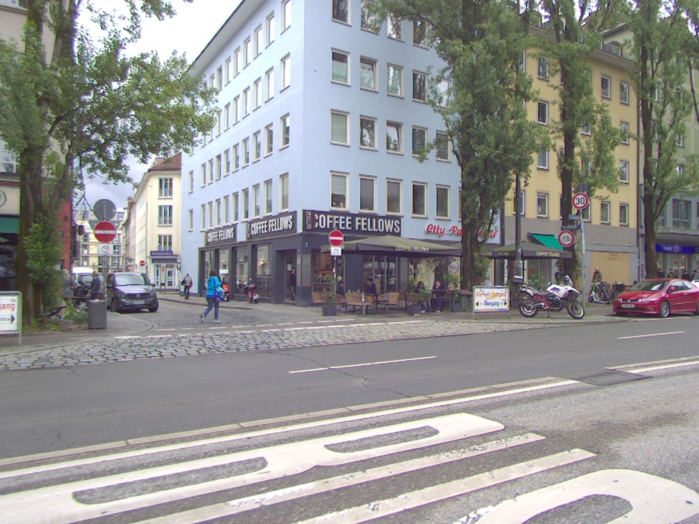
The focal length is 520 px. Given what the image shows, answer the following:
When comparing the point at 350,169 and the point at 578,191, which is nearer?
the point at 578,191

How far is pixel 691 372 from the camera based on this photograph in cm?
714

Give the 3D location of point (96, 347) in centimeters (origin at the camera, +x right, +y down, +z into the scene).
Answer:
(-502, 163, 1010)

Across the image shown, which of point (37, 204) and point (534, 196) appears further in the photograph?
point (534, 196)

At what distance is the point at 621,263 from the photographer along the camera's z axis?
126 feet

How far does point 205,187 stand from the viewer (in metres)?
36.8

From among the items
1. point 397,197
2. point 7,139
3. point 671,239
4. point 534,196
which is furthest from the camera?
point 671,239

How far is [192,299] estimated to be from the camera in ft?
106

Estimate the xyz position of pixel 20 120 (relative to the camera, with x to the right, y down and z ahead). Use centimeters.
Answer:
(-734, -304, 1132)

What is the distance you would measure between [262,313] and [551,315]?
1009 cm

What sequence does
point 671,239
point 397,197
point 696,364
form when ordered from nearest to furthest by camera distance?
point 696,364
point 397,197
point 671,239

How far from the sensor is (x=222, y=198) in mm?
33953

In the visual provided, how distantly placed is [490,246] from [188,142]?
16.7 meters

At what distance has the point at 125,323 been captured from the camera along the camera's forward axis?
48.4 ft

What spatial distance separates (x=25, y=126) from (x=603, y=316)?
1754 cm

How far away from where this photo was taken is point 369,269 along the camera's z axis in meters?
26.7

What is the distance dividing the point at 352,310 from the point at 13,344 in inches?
463

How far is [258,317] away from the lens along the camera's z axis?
56.7ft

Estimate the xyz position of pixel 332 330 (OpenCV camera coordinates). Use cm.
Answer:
(-43, 166, 1314)

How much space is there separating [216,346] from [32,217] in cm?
671

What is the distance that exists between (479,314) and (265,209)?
14.7m

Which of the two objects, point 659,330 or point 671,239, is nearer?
point 659,330

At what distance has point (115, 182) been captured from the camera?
14.1 metres
